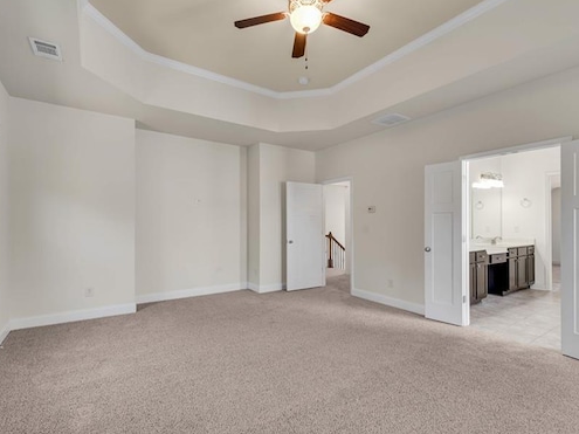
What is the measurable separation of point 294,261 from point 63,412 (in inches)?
166

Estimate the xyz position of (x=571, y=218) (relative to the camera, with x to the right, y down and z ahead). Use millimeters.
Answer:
(2690, 12, 3025)

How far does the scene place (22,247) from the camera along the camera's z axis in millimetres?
3920

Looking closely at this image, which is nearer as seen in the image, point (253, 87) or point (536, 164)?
point (253, 87)

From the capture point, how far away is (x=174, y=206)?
545 centimetres

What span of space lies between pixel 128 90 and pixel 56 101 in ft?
3.44

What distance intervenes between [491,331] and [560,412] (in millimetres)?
1719

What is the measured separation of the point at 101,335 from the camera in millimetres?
3671

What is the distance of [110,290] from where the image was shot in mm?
4441

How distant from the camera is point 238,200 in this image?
617 centimetres

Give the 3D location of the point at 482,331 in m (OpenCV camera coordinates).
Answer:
(2.30, 1.37, 3.77)

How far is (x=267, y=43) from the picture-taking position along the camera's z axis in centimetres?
356

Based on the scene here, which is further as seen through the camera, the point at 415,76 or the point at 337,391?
the point at 415,76

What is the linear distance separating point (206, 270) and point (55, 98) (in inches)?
130

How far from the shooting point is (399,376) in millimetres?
2663

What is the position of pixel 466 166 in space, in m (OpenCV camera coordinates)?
(2.24, -0.63, 4.03)

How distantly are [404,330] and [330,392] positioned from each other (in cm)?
173

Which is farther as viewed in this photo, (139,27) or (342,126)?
(342,126)

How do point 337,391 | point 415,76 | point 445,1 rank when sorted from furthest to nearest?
point 415,76 → point 445,1 → point 337,391

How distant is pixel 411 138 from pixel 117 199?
14.1 feet

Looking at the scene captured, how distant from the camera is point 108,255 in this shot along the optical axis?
4.43m

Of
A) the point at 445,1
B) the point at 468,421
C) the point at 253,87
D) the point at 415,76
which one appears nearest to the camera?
the point at 468,421

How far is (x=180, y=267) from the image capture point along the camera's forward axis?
547 centimetres
